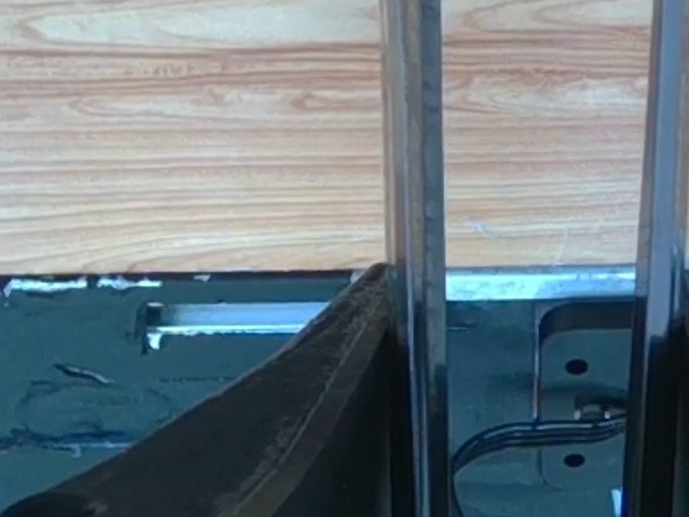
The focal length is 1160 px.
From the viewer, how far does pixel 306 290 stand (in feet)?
1.01

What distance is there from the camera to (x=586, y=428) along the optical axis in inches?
12.98

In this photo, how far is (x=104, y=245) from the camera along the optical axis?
12.06 inches

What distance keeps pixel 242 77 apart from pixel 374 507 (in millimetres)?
177

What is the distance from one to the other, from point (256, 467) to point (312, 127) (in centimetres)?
19.4

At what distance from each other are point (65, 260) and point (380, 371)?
21.7cm

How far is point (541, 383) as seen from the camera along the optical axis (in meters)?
0.32

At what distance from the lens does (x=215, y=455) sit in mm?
88

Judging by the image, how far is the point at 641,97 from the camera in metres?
0.26

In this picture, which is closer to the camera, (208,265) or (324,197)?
(324,197)

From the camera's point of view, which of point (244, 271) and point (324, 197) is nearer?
point (324, 197)

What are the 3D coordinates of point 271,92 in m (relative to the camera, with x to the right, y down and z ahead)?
(-0.016, -0.038, 0.267)

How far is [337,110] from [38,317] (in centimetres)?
10.8

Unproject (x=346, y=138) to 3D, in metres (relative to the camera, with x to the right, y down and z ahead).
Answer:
(0.001, -0.028, 0.274)

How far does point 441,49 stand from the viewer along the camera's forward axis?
25.1 centimetres

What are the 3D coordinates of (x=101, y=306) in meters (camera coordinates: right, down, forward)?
(-0.062, 0.012, 0.320)

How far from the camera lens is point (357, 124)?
27.1 centimetres

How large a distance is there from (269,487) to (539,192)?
20.9 cm

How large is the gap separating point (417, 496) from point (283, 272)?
0.607 ft

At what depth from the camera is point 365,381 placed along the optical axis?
103 mm
